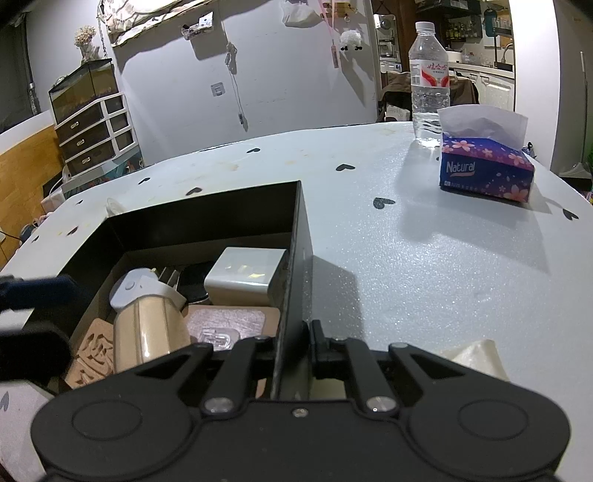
white scrap visible ... Yes.
deeper object, the beige rounded case vs the spot at pixel (196, 110) ... The spot at pixel (196, 110).
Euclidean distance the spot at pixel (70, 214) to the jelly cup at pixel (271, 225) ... Not in the image.
the spot at pixel (474, 294) depth (from camera) ... 17.2 cm.
the spot at pixel (364, 51) depth beyond the purple tissue box at pixel (486, 167) ... 61.3 cm.
less depth (the white cube charger vs the spot at pixel (386, 192)) ... The white cube charger.
